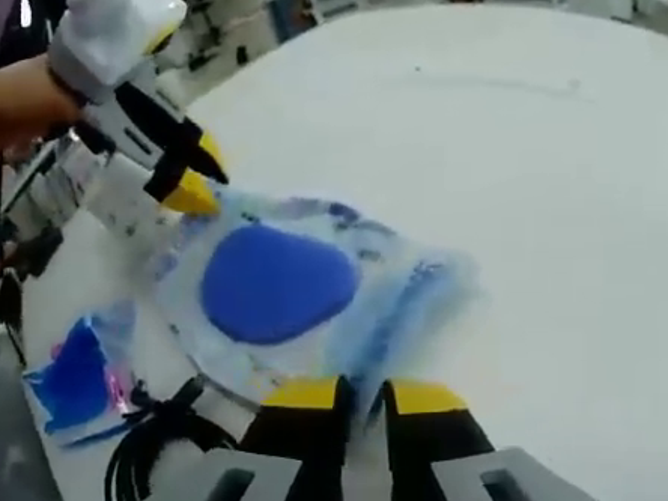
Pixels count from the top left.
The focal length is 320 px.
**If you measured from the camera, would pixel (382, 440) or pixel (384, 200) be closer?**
pixel (382, 440)

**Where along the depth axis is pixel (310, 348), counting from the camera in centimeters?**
approx. 14.8 cm

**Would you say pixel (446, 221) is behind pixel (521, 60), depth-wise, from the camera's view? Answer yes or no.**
no

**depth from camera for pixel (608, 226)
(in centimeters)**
approx. 13.7 cm

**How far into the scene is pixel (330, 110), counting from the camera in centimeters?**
approx. 33.4 cm

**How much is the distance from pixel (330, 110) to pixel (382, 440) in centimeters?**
approx. 32.1 cm

